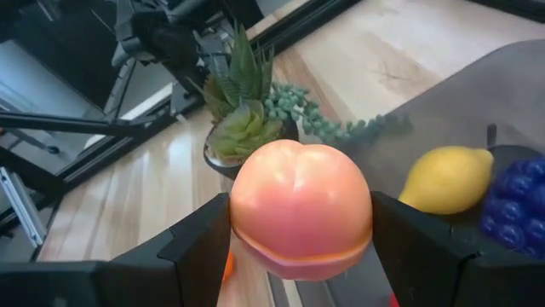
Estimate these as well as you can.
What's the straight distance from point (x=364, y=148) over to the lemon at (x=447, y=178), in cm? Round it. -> roughly 10 cm
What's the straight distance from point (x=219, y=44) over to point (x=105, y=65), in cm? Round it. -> roughly 406 cm
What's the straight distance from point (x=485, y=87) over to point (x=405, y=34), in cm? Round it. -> roughly 20 cm
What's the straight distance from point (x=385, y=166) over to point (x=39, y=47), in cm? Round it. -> roughly 431 cm
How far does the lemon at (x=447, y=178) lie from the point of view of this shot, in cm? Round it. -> roughly 17 cm
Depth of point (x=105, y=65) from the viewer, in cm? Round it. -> roughly 377 cm
